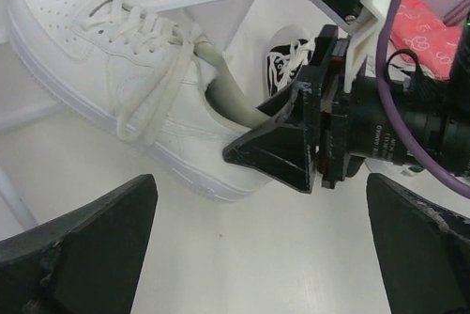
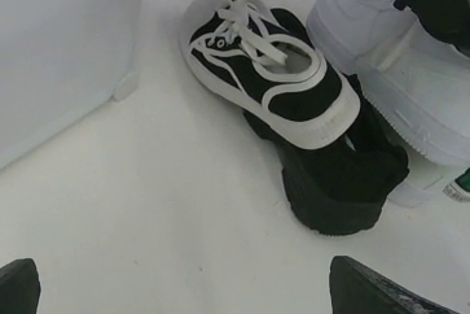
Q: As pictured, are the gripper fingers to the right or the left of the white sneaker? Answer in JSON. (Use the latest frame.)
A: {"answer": "left"}
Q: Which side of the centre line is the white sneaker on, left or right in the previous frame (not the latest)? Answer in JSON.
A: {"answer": "left"}
